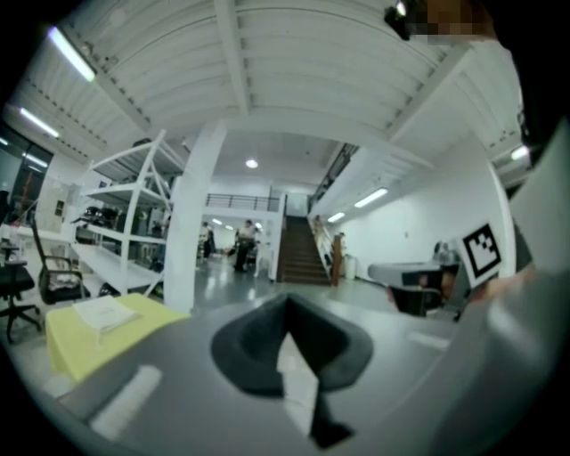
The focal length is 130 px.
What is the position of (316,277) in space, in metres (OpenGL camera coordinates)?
(0.790, -1.252, -3.309)

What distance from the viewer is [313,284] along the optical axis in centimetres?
304.3

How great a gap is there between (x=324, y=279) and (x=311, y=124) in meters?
3.16

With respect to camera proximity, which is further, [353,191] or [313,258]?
[313,258]

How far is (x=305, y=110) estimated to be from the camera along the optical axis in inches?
56.23

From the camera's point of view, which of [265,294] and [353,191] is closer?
[265,294]

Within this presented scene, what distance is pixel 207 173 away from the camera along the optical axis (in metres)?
1.37

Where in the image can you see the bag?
(100, 313)

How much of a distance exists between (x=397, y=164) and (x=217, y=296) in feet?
13.21

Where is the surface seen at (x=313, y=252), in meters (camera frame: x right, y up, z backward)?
(0.902, -0.756, -4.244)

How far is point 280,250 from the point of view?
3.06m

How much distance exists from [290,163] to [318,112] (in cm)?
585.0

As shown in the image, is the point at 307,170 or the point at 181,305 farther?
the point at 307,170

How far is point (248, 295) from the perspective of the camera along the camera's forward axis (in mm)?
2008

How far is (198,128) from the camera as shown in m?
1.46

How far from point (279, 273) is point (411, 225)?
312.7cm

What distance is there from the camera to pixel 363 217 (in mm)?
4083

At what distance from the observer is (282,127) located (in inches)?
58.85
